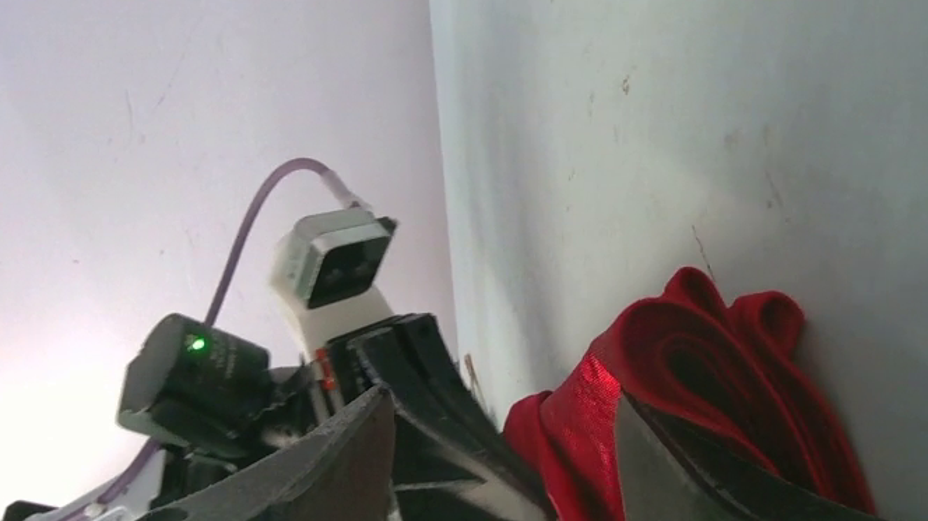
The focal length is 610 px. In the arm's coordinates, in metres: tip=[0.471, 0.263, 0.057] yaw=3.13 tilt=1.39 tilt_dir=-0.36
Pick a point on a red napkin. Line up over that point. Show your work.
Red napkin: at (692, 354)
Spot straight below the gripper: (669, 373)
Offset right in the picture ≈ 0.033 m
Offset up in the picture ≈ 0.030 m
Picture right, in the arm's axes = (cos(yaw), sin(yaw)) = (cos(3.13), sin(3.13)) = (-1.000, 0.012)
Picture up, in the arm's axes = (-sin(yaw), cos(yaw)) = (-0.012, -1.000)
Move = offset right * picture right + offset up * picture up = 0.033 * (-1.000, 0.012) + 0.030 * (-0.012, -1.000) = (-0.033, -0.030) m
New position = tip + move = (0.471, 0.263) + (-0.033, -0.030) = (0.438, 0.233) m
Length of the move = sqrt((-0.033)^2 + (-0.030)^2) = 0.045 m
Lined up to begin with (within 0.02 m)? 0.045 >= 0.02, so no
